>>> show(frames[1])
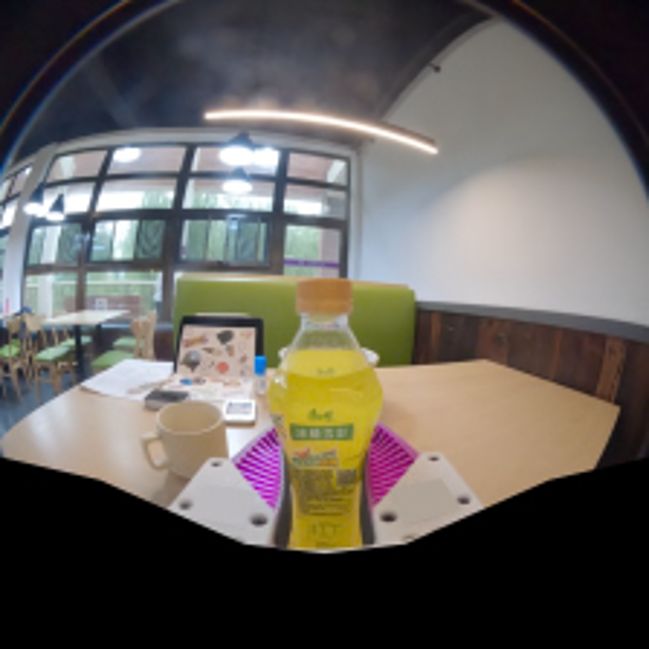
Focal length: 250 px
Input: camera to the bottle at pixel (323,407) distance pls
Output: 3.9 inches
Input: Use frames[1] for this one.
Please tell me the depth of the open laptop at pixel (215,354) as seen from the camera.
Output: 22.9 inches
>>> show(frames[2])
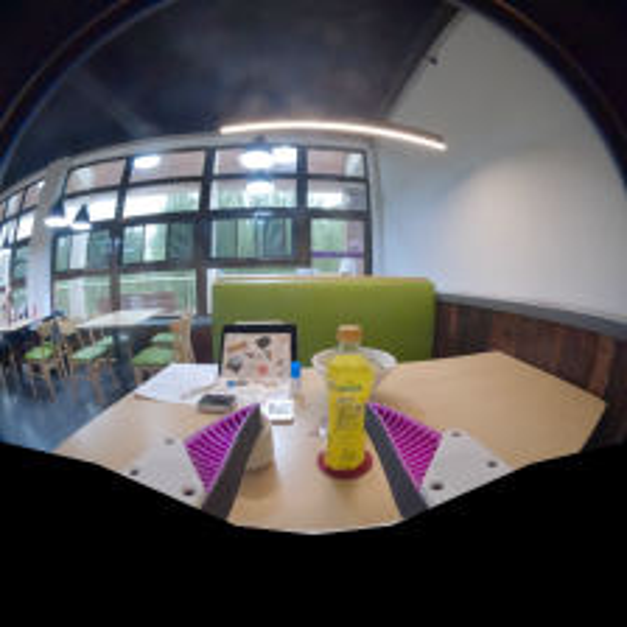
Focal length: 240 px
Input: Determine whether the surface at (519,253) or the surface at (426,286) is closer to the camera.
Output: the surface at (519,253)
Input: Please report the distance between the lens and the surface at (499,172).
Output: 26.8 inches
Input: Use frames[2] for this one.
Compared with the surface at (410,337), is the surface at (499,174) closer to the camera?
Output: yep
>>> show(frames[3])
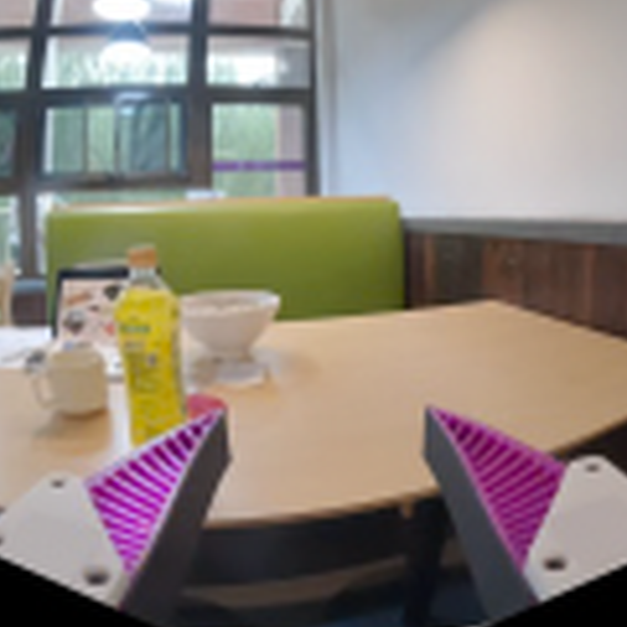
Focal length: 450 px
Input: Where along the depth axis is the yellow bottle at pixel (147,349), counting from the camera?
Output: 16.2 inches
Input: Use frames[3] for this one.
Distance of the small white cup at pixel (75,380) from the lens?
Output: 20.1 inches
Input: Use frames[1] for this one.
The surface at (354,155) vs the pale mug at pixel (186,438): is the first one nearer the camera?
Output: nope
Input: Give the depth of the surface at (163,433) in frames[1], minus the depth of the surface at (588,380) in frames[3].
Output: -14.4 inches
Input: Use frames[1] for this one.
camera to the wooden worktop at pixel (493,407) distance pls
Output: 17.4 inches
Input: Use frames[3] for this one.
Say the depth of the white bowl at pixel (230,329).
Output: 26.1 inches
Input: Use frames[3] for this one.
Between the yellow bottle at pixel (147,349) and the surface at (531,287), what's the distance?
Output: 36.5 inches
